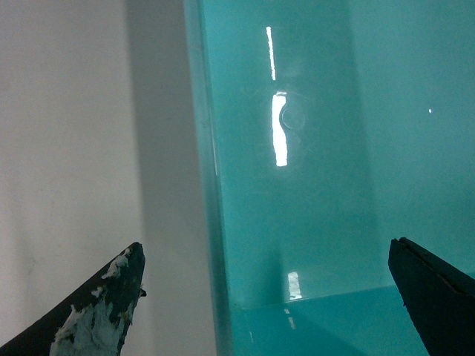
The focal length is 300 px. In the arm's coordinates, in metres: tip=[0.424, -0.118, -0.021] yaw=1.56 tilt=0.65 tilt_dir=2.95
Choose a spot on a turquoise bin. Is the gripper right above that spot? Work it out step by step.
Turquoise bin: pixel (335, 104)
Where the gripper would land: (241, 236)
Error right in the picture ≈ 0.060 m
Error up in the picture ≈ 0.078 m
Picture right, in the arm's axes = (cos(yaw), sin(yaw)) = (cos(1.56), sin(1.56)) = (0.011, 1.000)
Picture up, in the arm's axes = (-sin(yaw), cos(yaw)) = (-1.000, 0.011)
Move = error right · picture right + error up · picture up = 0.060 · (0.011, 1.000) + 0.078 · (-1.000, 0.011) = (-0.077, 0.061) m
Goal = tip + move = (0.424, -0.118) + (-0.077, 0.061) = (0.347, -0.057) m
Length of the move = √((-0.077)² + 0.061²) = 0.098 m
Lined up (within 0.02 m)? 0.098 ≥ 0.02, so no
